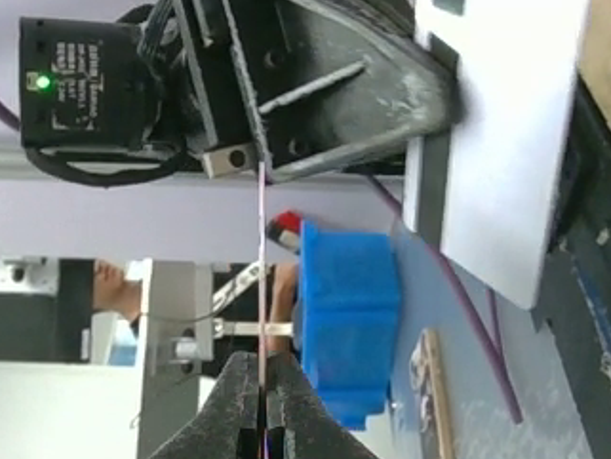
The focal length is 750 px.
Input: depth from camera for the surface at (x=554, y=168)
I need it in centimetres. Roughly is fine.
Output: Roughly 16 centimetres
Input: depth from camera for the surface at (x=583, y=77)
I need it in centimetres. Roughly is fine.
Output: Roughly 44 centimetres
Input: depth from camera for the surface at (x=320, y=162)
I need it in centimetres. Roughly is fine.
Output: Roughly 23 centimetres
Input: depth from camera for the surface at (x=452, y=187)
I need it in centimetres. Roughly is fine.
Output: Roughly 20 centimetres
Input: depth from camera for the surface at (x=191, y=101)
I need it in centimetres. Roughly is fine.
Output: Roughly 32 centimetres
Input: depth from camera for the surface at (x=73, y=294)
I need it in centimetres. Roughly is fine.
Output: Roughly 131 centimetres
